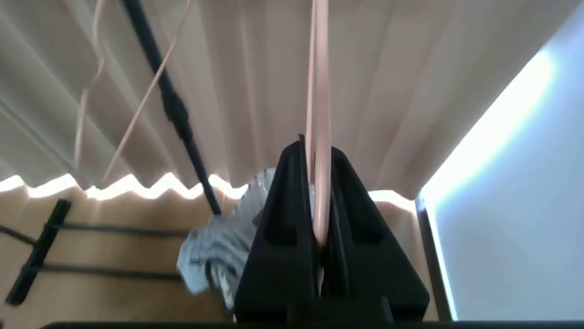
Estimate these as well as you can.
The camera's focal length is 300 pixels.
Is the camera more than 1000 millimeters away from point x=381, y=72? no
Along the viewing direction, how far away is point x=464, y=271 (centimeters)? approx. 86.3 centimeters
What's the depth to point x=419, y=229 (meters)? approx. 1.118 meters
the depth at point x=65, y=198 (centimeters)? approx. 103.5 centimeters
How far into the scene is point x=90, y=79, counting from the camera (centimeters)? approx. 69.0 centimeters
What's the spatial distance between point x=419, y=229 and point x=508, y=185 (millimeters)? approx. 437 millimeters
